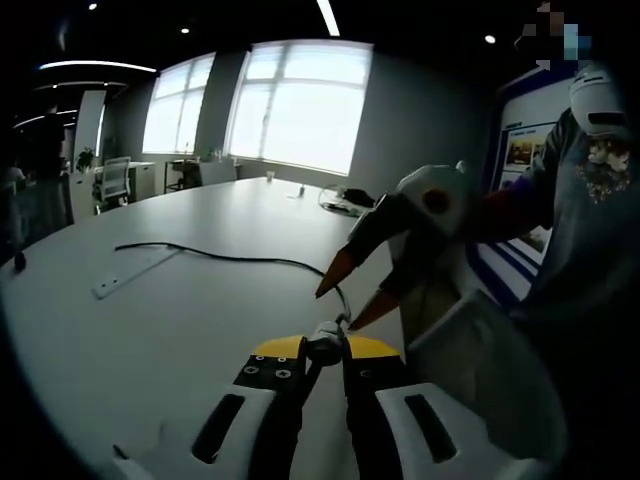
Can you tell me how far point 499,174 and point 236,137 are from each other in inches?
132.66

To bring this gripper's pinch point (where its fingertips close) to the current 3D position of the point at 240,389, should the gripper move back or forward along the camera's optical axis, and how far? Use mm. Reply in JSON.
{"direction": "back", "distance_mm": 55}

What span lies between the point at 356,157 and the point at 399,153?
1.590 ft

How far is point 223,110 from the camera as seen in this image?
249.3 centimetres

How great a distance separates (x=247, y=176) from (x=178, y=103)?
2413mm

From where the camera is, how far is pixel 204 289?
0.376 metres

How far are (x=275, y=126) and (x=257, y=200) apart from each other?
73.07 inches

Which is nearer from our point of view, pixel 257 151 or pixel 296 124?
pixel 296 124

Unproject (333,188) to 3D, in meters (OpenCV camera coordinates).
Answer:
(0.108, -0.556, 2.148)

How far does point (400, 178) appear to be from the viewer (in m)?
2.148

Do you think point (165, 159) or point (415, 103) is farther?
point (165, 159)

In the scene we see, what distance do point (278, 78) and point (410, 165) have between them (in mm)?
2086

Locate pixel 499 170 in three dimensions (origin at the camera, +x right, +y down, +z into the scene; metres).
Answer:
(1.833, -0.746, 1.541)

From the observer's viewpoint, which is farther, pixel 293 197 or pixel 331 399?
pixel 293 197

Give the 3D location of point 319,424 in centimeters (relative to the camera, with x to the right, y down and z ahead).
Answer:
(-0.4, 22.2, 18.8)

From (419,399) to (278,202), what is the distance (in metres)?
1.175

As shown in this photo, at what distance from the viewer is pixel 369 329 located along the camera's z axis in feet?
1.214

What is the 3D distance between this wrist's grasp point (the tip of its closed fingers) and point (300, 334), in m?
0.242

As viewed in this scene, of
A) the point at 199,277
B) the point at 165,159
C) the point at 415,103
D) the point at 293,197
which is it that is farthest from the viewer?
the point at 165,159

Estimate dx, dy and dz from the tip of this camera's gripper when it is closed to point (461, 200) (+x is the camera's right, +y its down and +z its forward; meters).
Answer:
(0.122, -0.097, 0.046)

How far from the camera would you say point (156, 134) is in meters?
2.954

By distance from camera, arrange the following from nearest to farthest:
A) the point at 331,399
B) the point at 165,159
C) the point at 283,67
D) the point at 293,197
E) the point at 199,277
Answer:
the point at 331,399 < the point at 199,277 < the point at 293,197 < the point at 283,67 < the point at 165,159

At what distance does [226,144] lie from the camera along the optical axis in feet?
8.704

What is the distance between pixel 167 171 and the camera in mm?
2733

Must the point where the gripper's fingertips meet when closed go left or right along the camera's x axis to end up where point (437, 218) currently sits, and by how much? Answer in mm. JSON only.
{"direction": "right", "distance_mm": 107}

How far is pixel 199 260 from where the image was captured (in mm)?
466

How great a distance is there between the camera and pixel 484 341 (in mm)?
211
